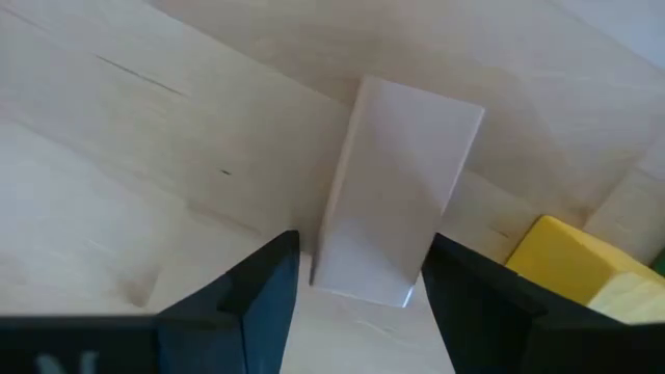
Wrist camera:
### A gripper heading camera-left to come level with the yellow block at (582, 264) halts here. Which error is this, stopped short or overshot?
overshot

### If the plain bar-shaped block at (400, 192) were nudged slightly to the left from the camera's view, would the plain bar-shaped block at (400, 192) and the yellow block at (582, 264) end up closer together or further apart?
further apart

